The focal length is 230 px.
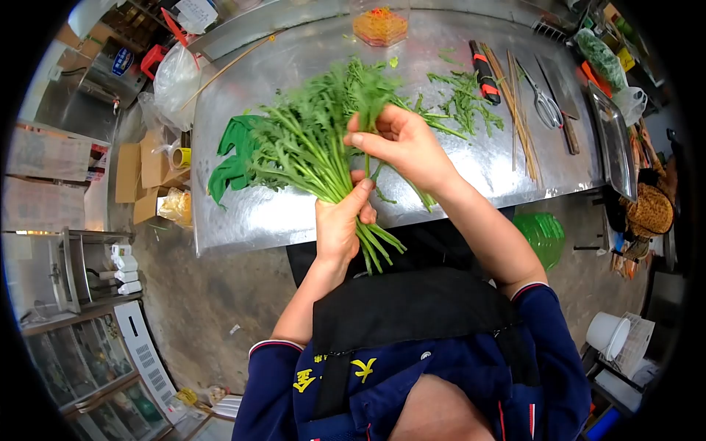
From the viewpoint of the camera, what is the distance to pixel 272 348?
0.844 ft

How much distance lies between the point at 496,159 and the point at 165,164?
1576 millimetres

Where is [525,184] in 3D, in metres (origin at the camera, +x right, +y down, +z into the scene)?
(0.387, -0.082, 0.374)

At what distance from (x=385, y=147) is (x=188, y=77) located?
704mm

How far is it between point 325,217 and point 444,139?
29.8cm

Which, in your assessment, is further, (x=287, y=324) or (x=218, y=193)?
(x=218, y=193)

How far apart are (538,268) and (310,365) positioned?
12.21 inches

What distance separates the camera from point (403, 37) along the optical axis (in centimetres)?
41.4

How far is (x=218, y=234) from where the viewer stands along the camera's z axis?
17.74 inches

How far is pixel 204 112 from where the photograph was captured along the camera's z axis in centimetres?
47.9

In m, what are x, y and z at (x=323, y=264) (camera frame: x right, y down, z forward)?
(-0.029, 0.054, 0.278)

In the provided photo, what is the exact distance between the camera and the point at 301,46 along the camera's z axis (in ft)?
1.445

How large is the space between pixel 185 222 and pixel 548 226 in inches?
63.52

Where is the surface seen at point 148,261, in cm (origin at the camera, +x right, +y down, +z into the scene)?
(-170.0, 34.5, 135.6)

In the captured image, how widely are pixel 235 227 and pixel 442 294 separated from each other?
0.415m

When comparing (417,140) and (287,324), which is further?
(287,324)

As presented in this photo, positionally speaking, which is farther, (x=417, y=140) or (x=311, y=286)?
(x=311, y=286)

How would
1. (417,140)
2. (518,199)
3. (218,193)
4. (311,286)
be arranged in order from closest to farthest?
(417,140), (311,286), (518,199), (218,193)

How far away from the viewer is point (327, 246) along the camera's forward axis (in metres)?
0.268

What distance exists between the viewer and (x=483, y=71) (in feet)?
1.240

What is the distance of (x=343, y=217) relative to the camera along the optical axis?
0.264m

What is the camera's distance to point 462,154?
39.0 cm

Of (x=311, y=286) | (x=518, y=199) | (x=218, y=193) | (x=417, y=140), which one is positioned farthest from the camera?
(x=218, y=193)
